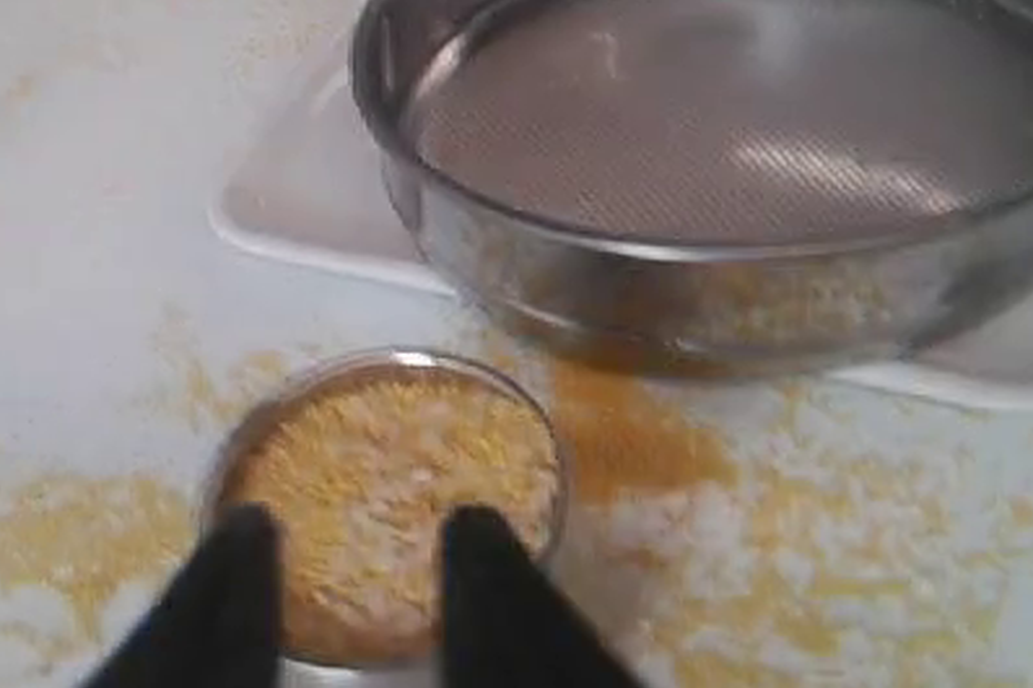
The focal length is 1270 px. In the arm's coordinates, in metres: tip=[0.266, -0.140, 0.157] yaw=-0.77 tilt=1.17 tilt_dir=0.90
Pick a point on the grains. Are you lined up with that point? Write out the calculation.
Grains: at (388, 455)
Going straight down, the gripper lands: below the image
Gap right in the image ≈ -0.012 m
Gap up in the image ≈ 0.077 m
Image right, in the arm's axes = (cos(yaw), sin(yaw)) = (cos(-0.77), sin(-0.77)) = (0.718, -0.696)
Image up, in the arm's axes = (-sin(yaw), cos(yaw)) = (0.696, 0.718)
Move = gap right * image right + gap up * image up = -0.012 * (0.718, -0.696) + 0.077 * (0.696, 0.718) = (0.045, 0.064) m
Target = tip + move = (0.266, -0.140) + (0.045, 0.064) = (0.311, -0.076) m
Distance to move = sqrt(0.045^2 + 0.064^2) = 0.078 m
Lined up (within 0.02 m)? 0.078 >= 0.02, so no
